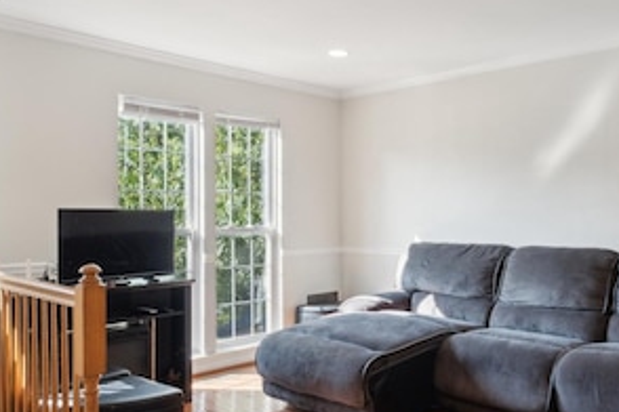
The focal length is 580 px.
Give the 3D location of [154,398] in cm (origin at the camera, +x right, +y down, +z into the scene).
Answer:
(-70, 91, 290)

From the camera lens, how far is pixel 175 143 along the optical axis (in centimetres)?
484

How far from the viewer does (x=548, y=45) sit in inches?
158

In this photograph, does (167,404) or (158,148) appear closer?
(167,404)

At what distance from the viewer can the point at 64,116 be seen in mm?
4260

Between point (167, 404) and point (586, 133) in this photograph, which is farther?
point (586, 133)

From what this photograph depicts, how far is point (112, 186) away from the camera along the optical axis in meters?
4.43

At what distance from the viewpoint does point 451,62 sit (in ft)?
15.1

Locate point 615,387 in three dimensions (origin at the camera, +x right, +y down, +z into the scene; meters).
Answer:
(1.55, 0.92, 2.69)

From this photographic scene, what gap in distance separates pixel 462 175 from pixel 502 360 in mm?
1980

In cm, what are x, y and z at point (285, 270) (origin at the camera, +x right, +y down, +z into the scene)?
(-17, 59, 540)

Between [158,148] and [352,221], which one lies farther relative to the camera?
[352,221]

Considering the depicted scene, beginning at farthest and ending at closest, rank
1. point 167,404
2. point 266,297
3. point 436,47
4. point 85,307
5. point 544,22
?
point 266,297 > point 436,47 > point 544,22 > point 167,404 > point 85,307

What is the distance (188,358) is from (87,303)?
1964 millimetres

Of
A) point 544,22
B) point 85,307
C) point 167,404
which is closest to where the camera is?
point 85,307

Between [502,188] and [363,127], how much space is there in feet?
5.56

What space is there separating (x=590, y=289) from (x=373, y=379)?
1523mm

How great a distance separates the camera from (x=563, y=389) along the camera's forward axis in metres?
2.90

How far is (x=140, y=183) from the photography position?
463 centimetres

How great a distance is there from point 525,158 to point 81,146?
320 cm

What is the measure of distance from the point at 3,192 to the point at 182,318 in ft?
4.39

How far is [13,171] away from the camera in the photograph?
159 inches

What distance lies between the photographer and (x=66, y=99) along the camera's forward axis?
428 centimetres
